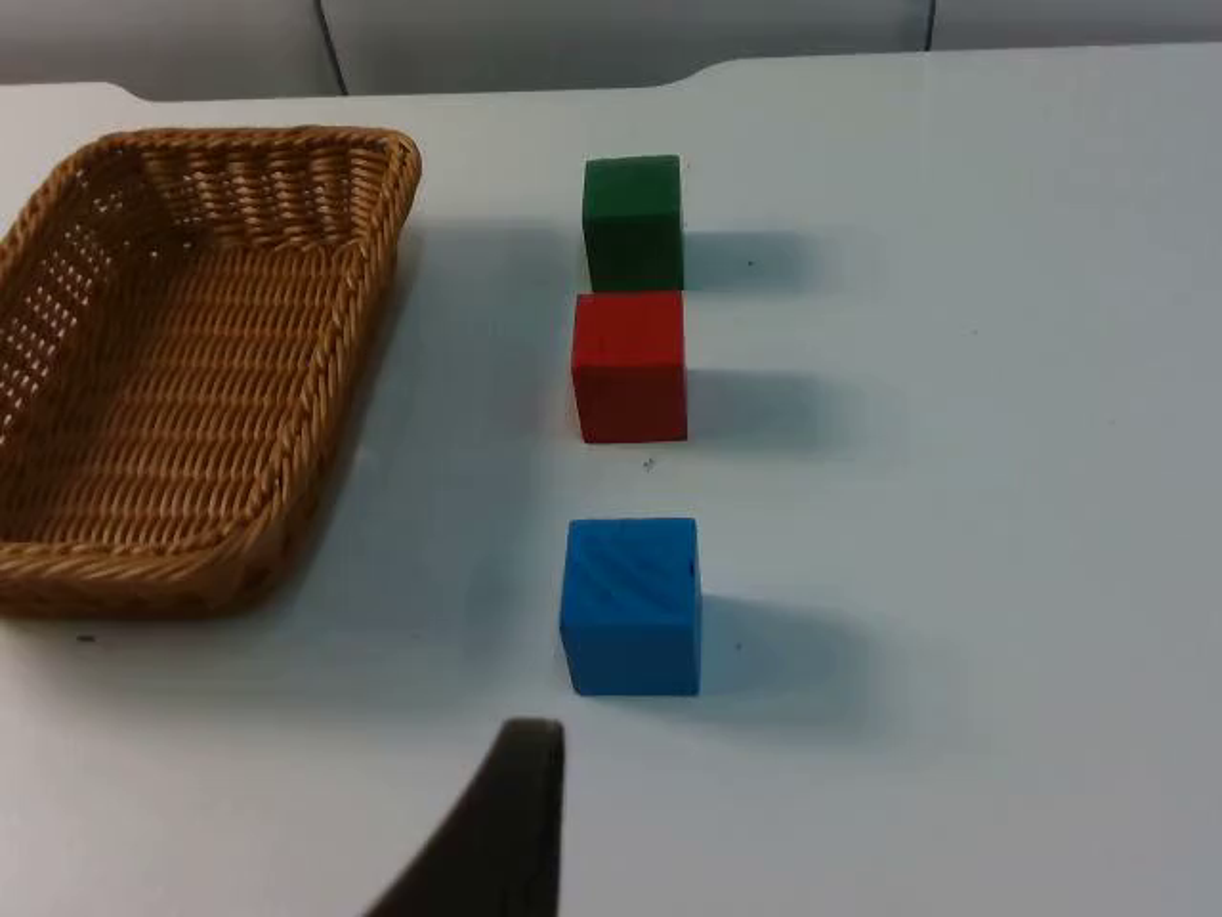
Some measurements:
[request] will need to grip the blue cube near (634, 604), how wide is it
Options: 50 mm | 75 mm | 34 mm | 113 mm
[reply] 50 mm
[request] Along the viewing direction, how far away is the blue cube near (634, 604)?
Options: 222 mm | 418 mm | 118 mm | 787 mm
[reply] 418 mm
[request] Give an estimate of the distance between the red cube near (631, 365) and the green cube near (634, 224).
Options: 369 mm | 153 mm | 99 mm | 238 mm
[reply] 99 mm
